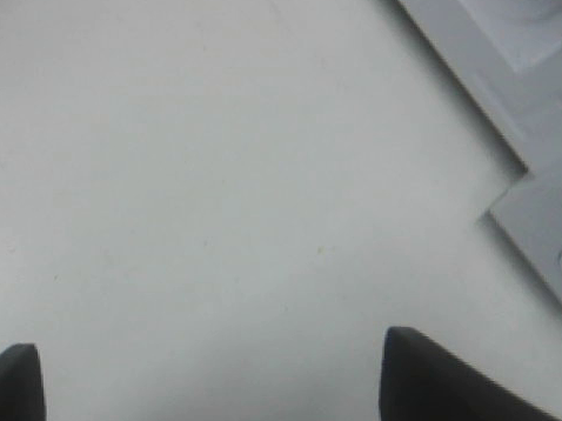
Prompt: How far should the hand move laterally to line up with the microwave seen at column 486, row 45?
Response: 0.117 metres right or so.

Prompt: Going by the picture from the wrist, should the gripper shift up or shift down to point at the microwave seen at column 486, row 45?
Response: Go up to aim at the microwave seen at column 486, row 45.

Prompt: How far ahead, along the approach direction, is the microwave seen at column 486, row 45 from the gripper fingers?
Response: Approx. 0.144 metres.

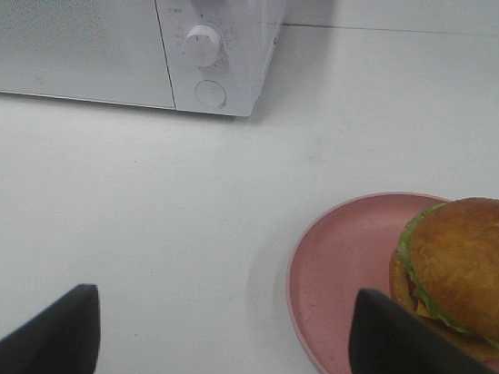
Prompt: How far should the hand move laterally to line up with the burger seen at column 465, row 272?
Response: 0.148 metres right or so.

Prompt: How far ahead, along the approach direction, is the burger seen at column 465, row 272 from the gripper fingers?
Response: Approx. 0.142 metres.

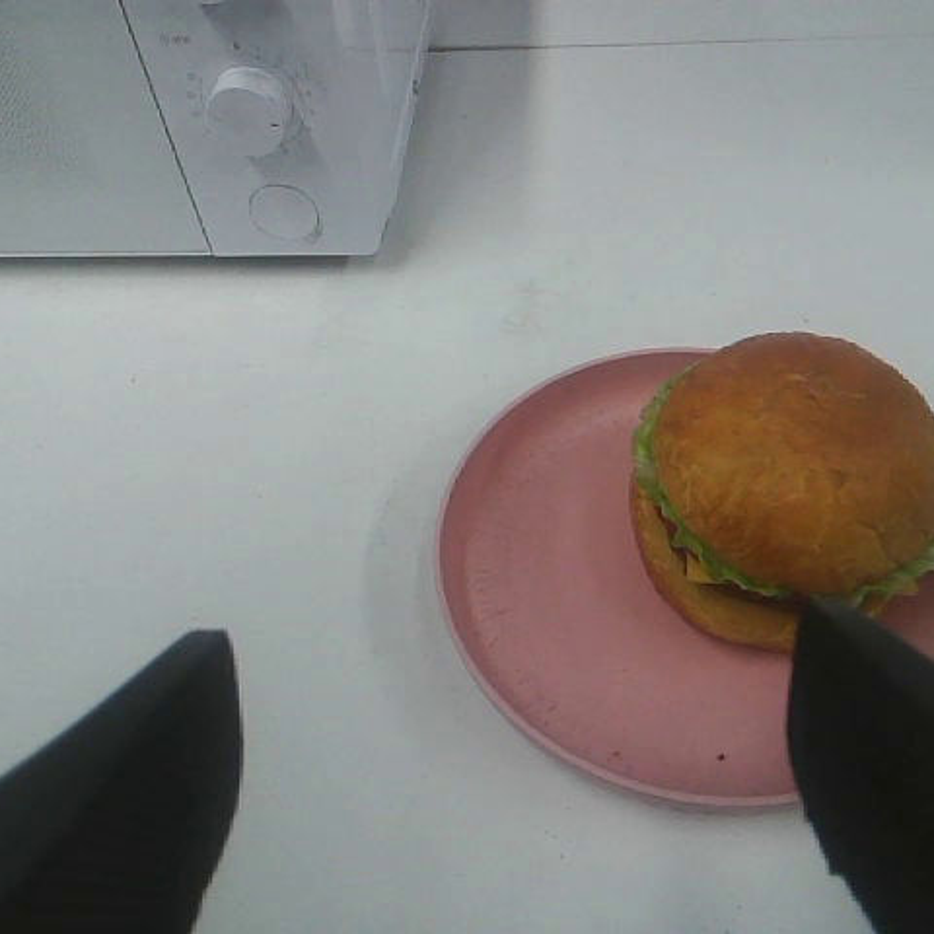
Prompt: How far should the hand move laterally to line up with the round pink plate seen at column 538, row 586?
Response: 0.022 metres right or so.

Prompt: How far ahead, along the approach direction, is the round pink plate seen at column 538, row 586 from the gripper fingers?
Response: Approx. 0.256 metres.

